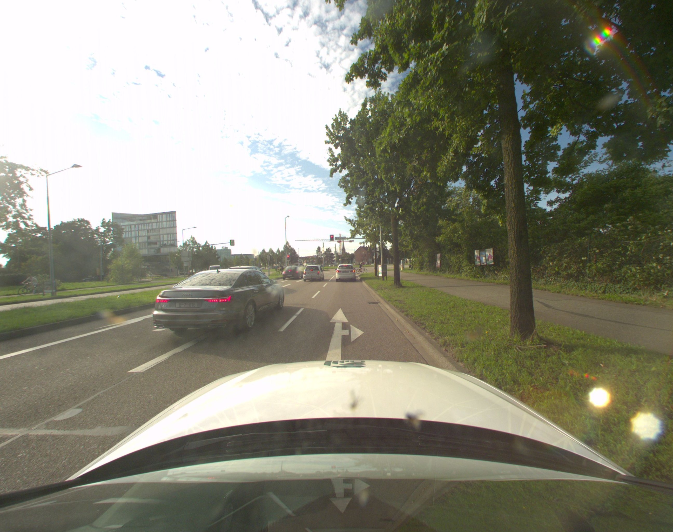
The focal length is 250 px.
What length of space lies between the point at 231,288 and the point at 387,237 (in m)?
19.1

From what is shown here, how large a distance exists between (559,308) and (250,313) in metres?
7.99

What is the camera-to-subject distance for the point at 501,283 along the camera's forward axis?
12.2 metres

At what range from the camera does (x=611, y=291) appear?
750 cm

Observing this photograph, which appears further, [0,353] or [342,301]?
[342,301]

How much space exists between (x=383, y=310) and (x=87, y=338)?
7.68m

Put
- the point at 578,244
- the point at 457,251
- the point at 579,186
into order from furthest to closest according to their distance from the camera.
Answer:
the point at 457,251, the point at 579,186, the point at 578,244

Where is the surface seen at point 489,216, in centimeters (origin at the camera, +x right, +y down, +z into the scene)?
(1146, -366, 1948)

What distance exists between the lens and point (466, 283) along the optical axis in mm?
13484

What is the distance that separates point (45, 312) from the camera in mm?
8184

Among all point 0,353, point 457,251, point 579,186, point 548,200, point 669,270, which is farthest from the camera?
point 457,251

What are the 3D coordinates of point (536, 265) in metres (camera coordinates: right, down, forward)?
(8.45, 0.06, 10.92)

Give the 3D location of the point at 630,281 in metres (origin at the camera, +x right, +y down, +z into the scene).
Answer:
(8.10, 0.48, 7.05)

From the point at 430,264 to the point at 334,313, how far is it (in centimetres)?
1828

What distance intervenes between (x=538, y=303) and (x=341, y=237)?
33.0 metres

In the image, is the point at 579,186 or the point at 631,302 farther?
the point at 579,186

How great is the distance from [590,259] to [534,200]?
15.9ft

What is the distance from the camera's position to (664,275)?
635 cm

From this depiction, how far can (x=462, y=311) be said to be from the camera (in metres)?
7.14

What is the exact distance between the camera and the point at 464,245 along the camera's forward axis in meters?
16.0

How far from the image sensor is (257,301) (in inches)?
263

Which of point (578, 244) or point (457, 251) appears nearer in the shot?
point (578, 244)

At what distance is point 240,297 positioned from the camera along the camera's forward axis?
5525 mm
